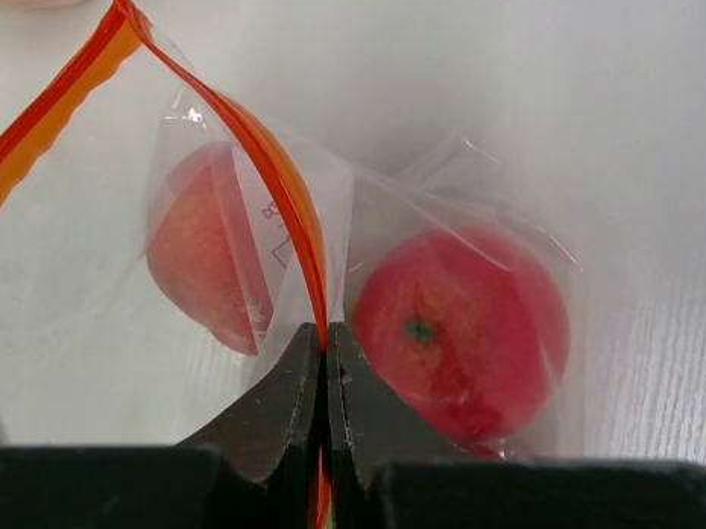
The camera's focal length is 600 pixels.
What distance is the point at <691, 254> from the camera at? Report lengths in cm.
23.5

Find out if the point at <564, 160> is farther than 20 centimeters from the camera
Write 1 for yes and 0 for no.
1

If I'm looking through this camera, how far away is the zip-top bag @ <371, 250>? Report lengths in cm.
25.9

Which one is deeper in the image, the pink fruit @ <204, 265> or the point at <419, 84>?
point at <419, 84>

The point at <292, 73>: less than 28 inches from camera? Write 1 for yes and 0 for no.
1

